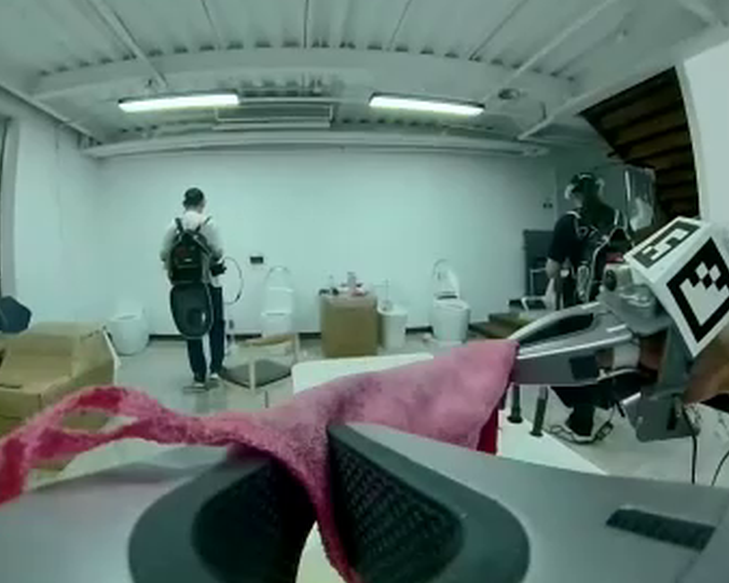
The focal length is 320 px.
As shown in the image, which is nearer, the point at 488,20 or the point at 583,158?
the point at 488,20

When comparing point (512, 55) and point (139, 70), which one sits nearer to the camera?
point (139, 70)

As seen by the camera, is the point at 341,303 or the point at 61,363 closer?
the point at 61,363

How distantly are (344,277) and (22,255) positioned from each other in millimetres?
3880

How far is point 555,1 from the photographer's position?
1.779 m

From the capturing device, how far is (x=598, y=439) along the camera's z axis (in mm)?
1888

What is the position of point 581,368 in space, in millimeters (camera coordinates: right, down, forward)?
(159, 58, 218)

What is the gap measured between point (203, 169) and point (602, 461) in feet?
16.558

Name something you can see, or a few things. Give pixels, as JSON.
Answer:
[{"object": "towel", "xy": [384, 404]}]

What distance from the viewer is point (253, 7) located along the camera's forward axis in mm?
1833

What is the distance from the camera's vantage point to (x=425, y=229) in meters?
4.604

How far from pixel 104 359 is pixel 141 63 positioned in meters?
2.620

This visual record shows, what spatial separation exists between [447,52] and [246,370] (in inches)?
129.78

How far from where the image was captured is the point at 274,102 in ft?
10.365

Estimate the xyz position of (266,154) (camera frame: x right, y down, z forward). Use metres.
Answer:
(-1.318, -1.867, 4.042)

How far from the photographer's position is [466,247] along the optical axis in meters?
4.758

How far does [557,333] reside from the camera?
0.266m

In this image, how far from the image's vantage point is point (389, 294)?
4.604 m
